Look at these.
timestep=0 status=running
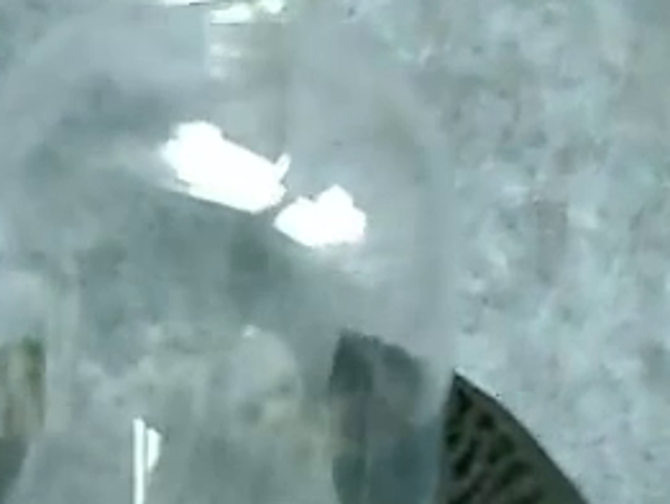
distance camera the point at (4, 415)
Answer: 11.3 cm
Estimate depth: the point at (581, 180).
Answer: 13.3 cm
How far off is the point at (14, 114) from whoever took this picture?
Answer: 11.6 cm
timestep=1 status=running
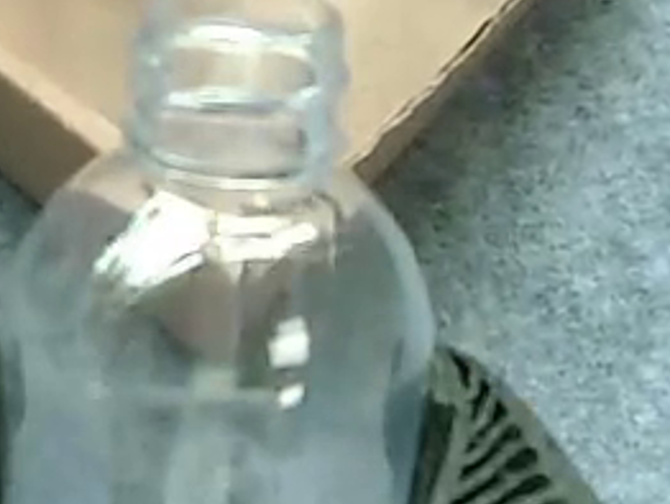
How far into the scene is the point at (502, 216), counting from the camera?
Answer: 23.2 cm
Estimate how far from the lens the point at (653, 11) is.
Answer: 26.2 cm
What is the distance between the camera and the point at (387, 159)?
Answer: 21.4 cm
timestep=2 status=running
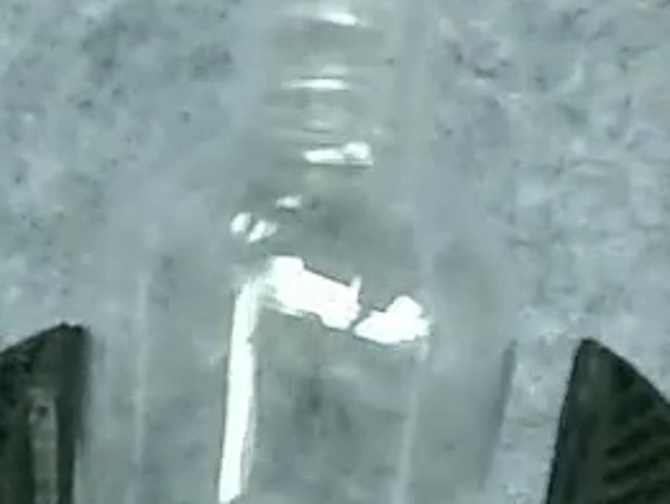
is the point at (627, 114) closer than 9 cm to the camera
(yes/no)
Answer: No
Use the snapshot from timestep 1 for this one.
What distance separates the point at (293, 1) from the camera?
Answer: 24.2 cm
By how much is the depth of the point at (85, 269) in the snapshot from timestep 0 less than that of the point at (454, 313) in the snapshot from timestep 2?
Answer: 2.7 cm
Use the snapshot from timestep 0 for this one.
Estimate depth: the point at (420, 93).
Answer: 12.7 cm
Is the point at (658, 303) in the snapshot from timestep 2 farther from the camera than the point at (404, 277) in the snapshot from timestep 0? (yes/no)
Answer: Yes
